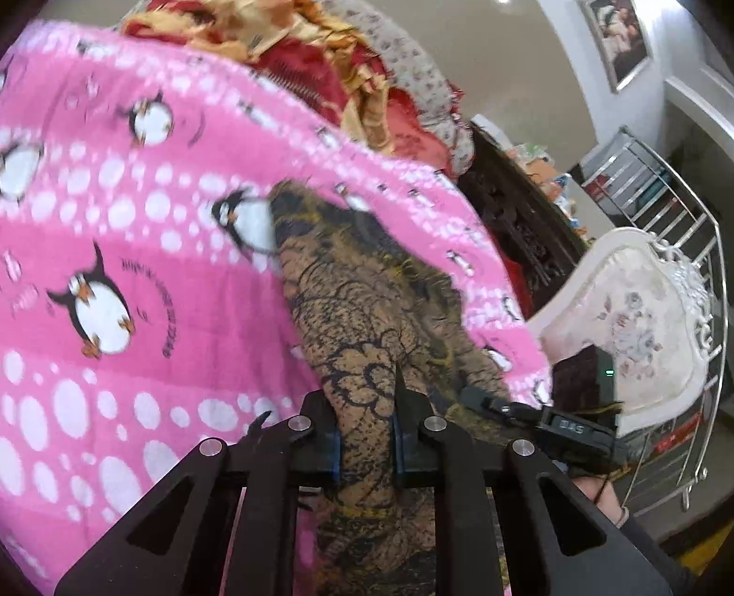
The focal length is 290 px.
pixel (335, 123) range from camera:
56.4 cm
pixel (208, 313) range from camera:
12.0 cm
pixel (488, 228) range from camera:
106.8 cm
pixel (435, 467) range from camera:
6.8 cm
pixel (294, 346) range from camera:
14.3 cm
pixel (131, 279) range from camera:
9.7 cm
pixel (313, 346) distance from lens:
11.5 cm
